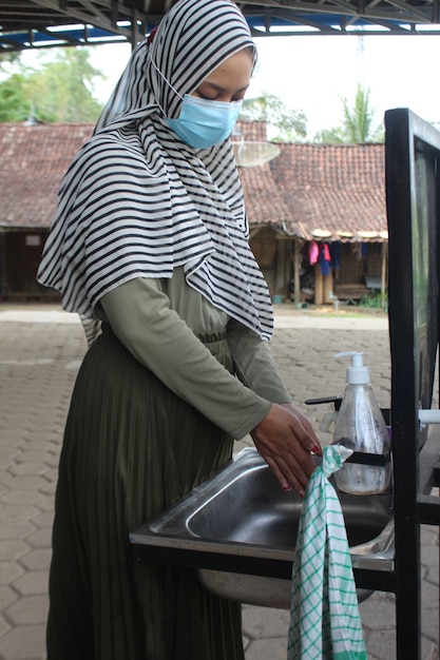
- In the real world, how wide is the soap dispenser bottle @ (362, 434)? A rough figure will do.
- 0.1m or so.
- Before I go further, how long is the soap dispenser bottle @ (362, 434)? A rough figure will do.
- 0.2m or so.
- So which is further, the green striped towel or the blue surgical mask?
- I think the blue surgical mask.
